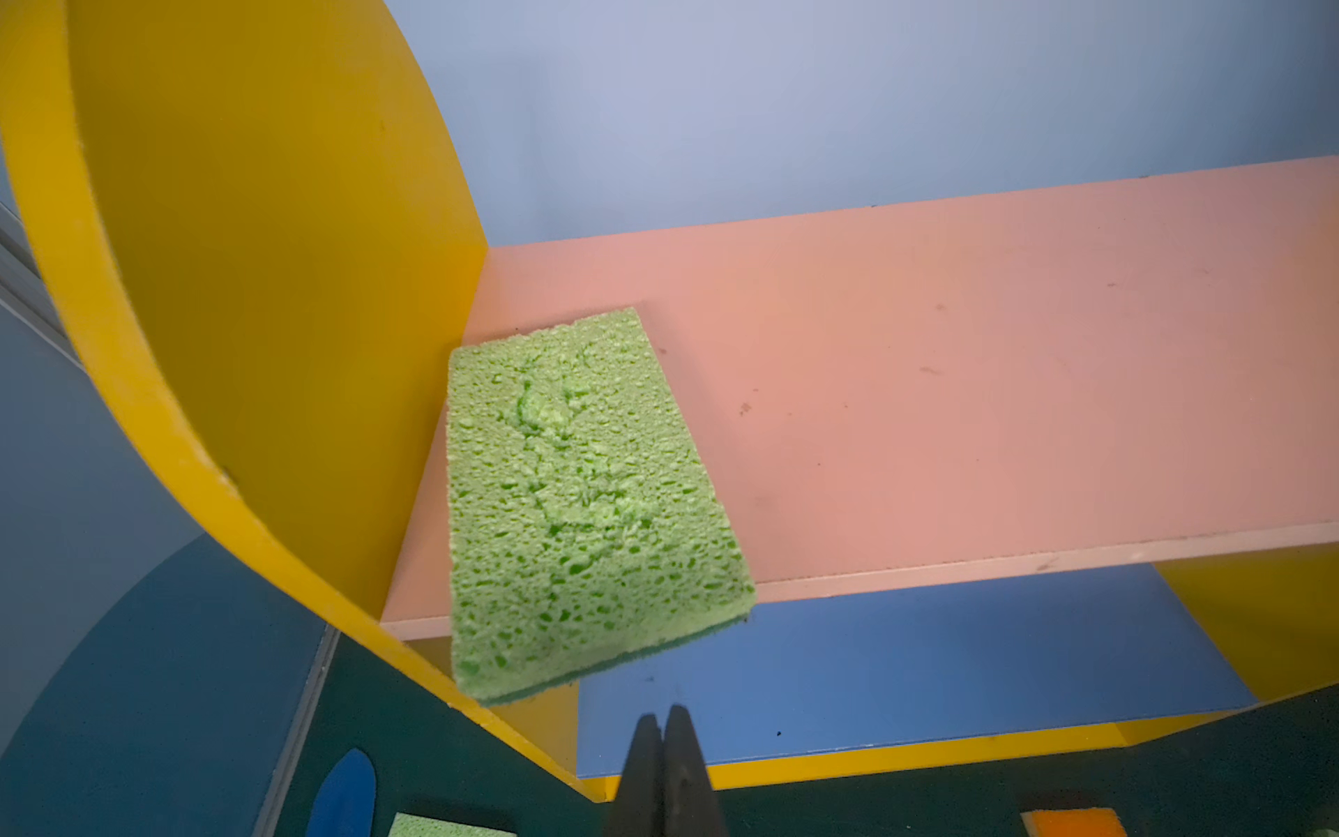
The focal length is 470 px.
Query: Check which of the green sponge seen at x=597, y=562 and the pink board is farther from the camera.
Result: pink board
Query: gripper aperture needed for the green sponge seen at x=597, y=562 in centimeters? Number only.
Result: 6.7
